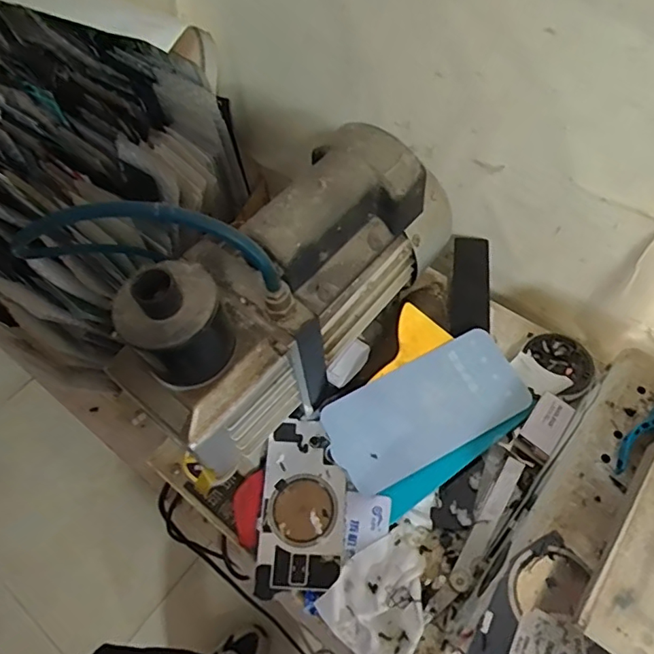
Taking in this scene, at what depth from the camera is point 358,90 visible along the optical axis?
514mm

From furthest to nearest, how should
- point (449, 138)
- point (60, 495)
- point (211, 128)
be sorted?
point (60, 495), point (211, 128), point (449, 138)

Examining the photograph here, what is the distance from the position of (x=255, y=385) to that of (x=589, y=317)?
14.06 inches

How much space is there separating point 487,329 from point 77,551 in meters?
1.626

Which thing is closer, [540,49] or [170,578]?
[540,49]

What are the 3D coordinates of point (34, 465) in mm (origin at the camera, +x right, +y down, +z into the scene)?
(-890, 421, 1580)

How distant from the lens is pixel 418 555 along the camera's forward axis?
1.237 ft

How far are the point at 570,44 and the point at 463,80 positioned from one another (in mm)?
95

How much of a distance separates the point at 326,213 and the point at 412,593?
0.878ft

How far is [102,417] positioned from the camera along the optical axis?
0.763 metres

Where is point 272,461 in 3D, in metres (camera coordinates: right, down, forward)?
(-0.044, 0.109, 0.422)

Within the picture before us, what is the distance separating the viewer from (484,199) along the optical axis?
0.497m

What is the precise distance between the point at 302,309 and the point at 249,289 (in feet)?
0.126

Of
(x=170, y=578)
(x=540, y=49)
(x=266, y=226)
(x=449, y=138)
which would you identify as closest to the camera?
(x=266, y=226)

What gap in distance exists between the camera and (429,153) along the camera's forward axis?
0.509m

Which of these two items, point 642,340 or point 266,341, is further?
point 642,340

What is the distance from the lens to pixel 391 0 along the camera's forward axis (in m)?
0.432

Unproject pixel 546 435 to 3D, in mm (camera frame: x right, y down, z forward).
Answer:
(170, 84, 403)

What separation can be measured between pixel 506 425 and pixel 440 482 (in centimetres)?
7.1

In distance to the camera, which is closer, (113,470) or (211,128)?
(211,128)

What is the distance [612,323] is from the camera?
0.494m

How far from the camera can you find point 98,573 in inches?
63.46

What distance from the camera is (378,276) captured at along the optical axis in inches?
15.48
